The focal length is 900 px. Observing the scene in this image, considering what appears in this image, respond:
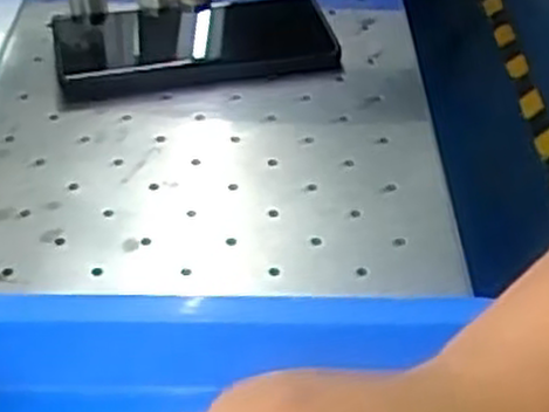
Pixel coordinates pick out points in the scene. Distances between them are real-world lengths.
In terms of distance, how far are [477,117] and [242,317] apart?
1.360 meters

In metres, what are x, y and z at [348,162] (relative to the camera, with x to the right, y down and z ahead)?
(0.038, -0.022, 0.461)

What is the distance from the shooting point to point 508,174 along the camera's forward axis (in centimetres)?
150.9

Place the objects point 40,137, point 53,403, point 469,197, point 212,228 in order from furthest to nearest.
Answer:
point 469,197 → point 40,137 → point 212,228 → point 53,403

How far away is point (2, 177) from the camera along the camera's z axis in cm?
45.0

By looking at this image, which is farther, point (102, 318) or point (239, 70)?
point (239, 70)

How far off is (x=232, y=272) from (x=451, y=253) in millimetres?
100

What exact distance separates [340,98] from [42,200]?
171 mm

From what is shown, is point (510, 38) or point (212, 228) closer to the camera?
point (212, 228)

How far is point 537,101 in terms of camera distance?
5.626ft

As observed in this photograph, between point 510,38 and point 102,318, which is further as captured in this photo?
point 510,38

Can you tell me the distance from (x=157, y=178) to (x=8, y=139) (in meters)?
0.085

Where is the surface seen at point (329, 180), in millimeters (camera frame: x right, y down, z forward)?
(27, -12, 449)

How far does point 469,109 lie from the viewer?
164.6 centimetres

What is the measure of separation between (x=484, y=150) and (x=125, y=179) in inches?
46.62

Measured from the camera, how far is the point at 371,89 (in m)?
0.510

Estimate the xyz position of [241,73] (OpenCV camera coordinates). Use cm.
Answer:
(-1.8, -7.5, 51.6)

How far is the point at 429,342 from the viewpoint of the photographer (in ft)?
1.097

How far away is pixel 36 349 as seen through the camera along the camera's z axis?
1.102ft

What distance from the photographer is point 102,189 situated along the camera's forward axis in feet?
1.458

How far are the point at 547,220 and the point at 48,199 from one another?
1.131 meters

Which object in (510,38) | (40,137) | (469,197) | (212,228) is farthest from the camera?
(510,38)

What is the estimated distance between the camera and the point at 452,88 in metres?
1.673
